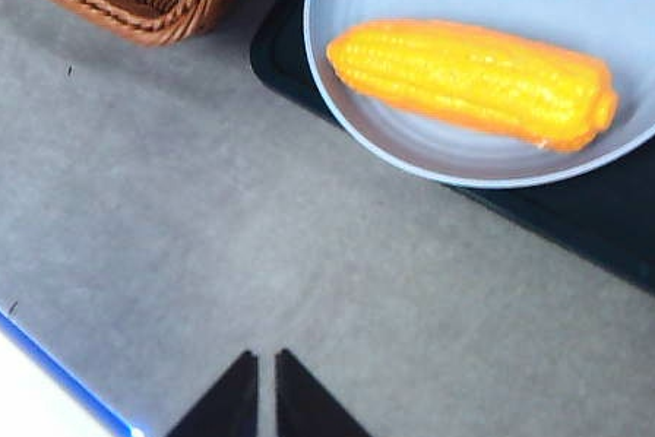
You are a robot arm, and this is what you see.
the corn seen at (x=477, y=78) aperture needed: 0.045 m
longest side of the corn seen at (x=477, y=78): 0.133 m
